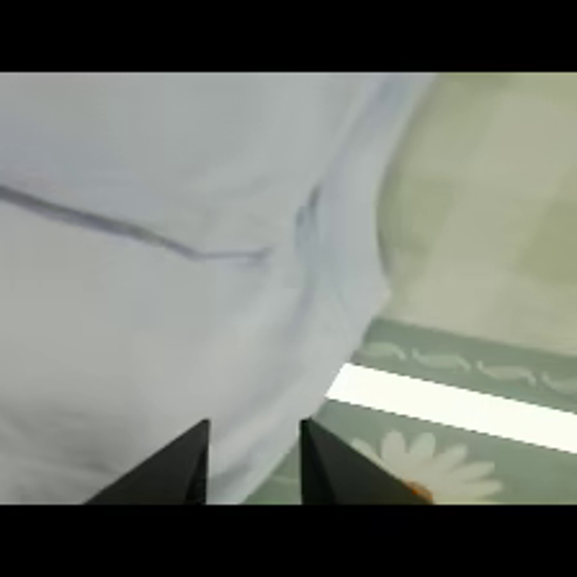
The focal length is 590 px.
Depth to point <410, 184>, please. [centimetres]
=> 26.6 cm
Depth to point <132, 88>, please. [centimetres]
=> 25.0 cm
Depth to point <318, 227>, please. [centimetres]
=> 28.3 cm
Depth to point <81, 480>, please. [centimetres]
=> 40.6 cm
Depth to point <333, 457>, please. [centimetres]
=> 16.0 cm
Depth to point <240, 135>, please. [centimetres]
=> 25.9 cm
